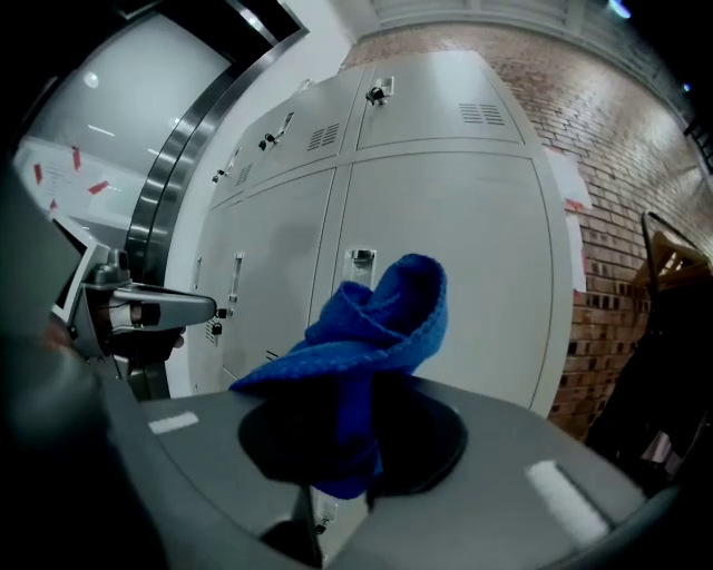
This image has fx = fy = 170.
[request] Camera-to-point x=500, y=363 range? Roughly is fine. Tell me briefly.
[reply] Looks like 131 millimetres.
[request] Report the depth value at point x=448, y=239. Roughly is fine. Tell me briefly.
[reply] Approximately 170 millimetres.
[request] Which sits further from the lens, point x=482, y=287 or point x=218, y=271? Tell me briefly.
[reply] That's point x=218, y=271.
[request] Please tell me whether point x=358, y=166 or point x=222, y=176 is farther from the camera. Tell me briefly.
[reply] I think point x=222, y=176.
[request] Guess how far point x=274, y=190 is from the lens. Roughly is fine. Tell me briefly.
[reply] Close to 310 millimetres.
